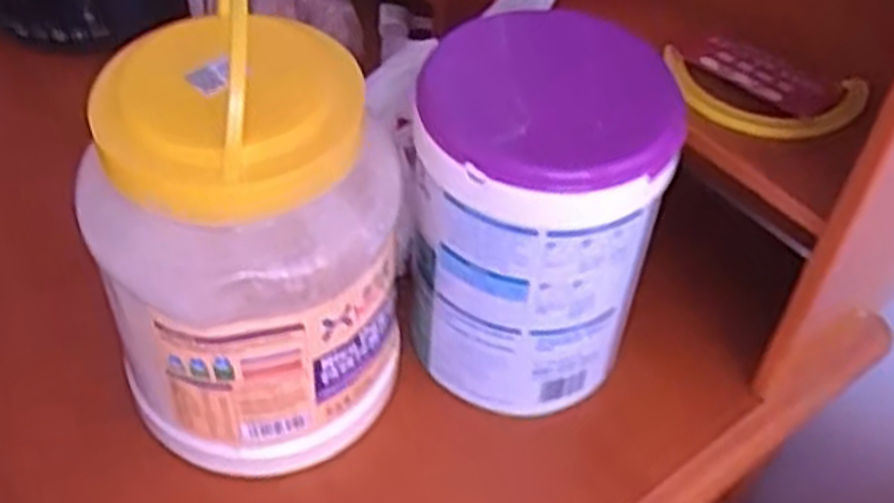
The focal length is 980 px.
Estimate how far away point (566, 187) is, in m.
0.47
